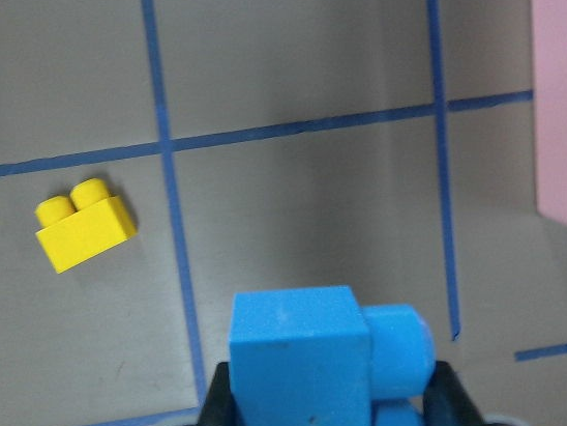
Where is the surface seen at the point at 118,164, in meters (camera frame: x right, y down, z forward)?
(-0.139, -0.041, 0.415)

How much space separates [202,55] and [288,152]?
0.348ft

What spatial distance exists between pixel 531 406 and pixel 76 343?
0.451 meters

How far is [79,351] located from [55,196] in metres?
0.148

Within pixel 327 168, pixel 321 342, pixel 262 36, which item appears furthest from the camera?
pixel 327 168

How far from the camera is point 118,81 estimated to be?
40.0 cm

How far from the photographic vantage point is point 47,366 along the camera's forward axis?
45.9 cm

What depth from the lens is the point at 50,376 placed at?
18.16 inches

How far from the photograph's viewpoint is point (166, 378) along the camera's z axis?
46.5cm

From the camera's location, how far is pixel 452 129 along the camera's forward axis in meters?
0.416

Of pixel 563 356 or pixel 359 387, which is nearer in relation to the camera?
pixel 359 387

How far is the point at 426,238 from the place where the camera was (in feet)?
1.446

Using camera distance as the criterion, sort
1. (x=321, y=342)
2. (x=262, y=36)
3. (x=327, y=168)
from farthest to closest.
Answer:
1. (x=327, y=168)
2. (x=262, y=36)
3. (x=321, y=342)

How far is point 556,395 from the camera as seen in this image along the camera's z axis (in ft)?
1.583

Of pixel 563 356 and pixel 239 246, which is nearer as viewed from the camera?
pixel 239 246

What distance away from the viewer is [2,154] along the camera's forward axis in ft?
1.349

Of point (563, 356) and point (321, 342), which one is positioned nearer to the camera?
point (321, 342)

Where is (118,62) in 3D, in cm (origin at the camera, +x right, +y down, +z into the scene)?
(-13.4, -12.2, 39.7)

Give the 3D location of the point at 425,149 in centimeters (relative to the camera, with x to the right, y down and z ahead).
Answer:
(12.5, -5.6, 42.1)

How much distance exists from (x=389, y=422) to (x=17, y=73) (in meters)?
0.393

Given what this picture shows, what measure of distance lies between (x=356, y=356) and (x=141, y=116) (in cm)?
32.7

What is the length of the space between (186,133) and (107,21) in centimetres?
10.6

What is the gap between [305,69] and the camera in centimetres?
40.2
